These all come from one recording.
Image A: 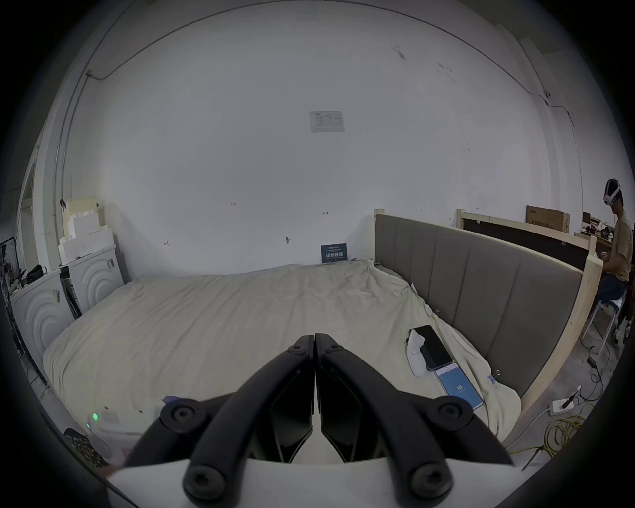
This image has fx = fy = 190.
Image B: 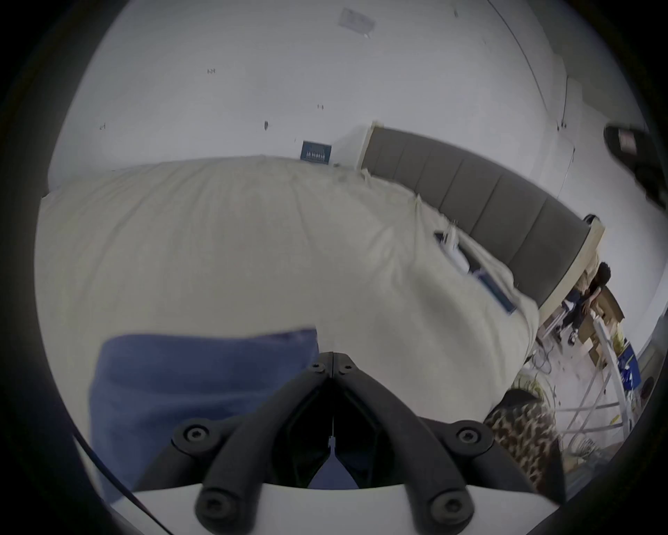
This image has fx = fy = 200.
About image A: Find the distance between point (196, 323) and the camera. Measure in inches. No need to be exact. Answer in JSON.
{"estimate_in": 24}
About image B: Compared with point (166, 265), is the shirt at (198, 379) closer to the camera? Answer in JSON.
{"estimate": true}
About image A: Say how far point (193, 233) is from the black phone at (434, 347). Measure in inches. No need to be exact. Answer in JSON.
{"estimate_in": 59}
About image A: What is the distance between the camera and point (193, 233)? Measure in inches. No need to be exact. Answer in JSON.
{"estimate_in": 46}
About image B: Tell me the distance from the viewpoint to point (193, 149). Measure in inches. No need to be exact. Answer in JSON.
{"estimate_in": 28}
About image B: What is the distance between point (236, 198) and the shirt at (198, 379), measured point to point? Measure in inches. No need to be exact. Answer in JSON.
{"estimate_in": 15}
